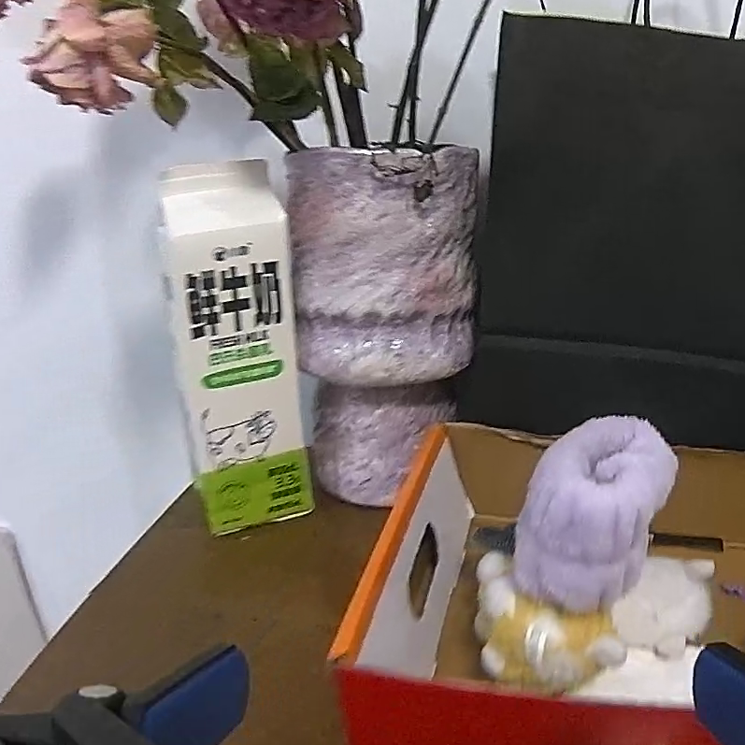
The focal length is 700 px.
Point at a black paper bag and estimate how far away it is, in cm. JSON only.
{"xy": [685, 252], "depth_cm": 37.7}
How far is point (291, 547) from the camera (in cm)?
42.6
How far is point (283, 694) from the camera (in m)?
0.314
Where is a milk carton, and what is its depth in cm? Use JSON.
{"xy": [228, 274], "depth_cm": 37.1}
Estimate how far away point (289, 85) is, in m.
0.357
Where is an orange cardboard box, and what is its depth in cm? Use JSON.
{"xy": [425, 721], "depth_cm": 23.8}
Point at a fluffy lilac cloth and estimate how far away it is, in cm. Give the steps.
Location: (602, 480)
Opposite edges: (528, 487), (647, 531)
Apparent size = √((647 − 528)² + (531 − 487)²) = 127 px
Real size ≈ 4.8 cm
Depth = focal length × real size / apparent size = 700 × 4.8 / 127 = 26.5 cm
